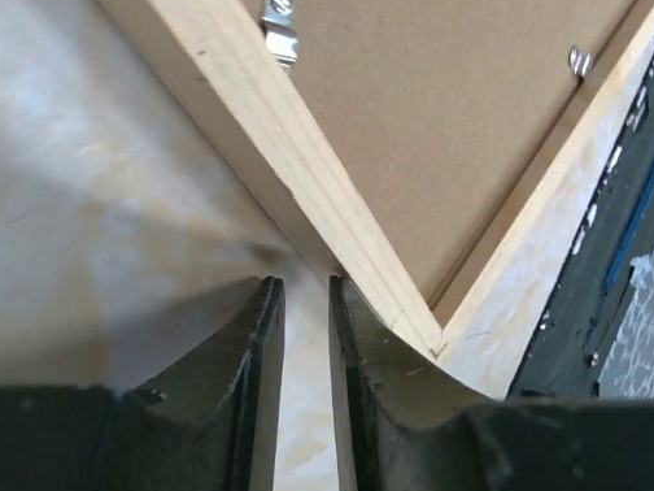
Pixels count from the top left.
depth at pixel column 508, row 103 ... 20.3 centimeters
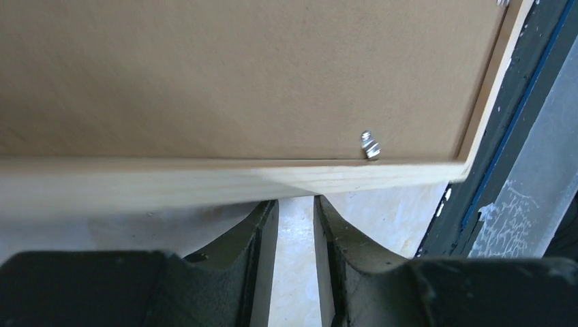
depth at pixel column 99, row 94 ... 9.5 centimeters
